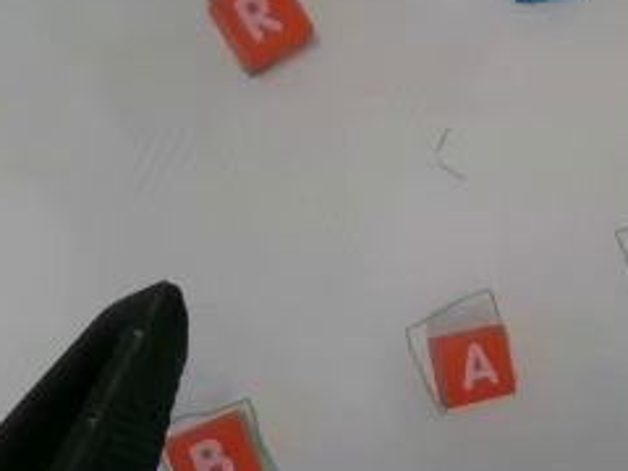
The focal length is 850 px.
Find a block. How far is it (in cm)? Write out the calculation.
Position in the image: (257, 11)
Edges: (225, 40), (296, 0)
Apparent size = √((296 − 225)² + (40 − 0)²) = 81 px
True size ≈ 3.1 cm
Depth = focal length × true size / apparent size = 850 × 3.1 / 81 = 32.5 cm
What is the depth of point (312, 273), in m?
0.34
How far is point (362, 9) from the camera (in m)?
0.35
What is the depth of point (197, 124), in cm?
33.3
